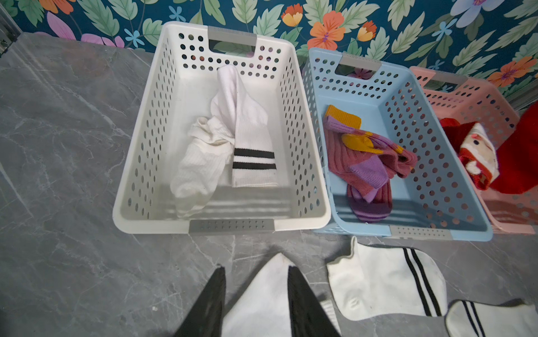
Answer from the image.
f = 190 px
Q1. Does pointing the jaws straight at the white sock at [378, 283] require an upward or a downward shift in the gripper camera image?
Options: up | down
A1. down

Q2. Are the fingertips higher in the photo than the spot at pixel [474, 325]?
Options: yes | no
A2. yes

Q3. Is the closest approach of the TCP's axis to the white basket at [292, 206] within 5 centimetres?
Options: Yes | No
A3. No

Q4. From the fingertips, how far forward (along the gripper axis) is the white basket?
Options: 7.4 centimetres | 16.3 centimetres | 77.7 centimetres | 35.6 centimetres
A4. 16.3 centimetres

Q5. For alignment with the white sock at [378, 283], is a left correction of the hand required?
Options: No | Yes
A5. No

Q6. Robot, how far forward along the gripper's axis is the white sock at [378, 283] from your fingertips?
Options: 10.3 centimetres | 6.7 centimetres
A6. 10.3 centimetres

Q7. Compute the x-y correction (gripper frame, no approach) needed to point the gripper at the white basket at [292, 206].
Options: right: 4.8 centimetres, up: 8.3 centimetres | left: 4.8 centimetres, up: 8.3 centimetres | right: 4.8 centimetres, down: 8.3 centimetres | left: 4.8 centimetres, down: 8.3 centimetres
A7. right: 4.8 centimetres, down: 8.3 centimetres

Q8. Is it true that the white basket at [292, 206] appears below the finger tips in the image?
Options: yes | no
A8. no

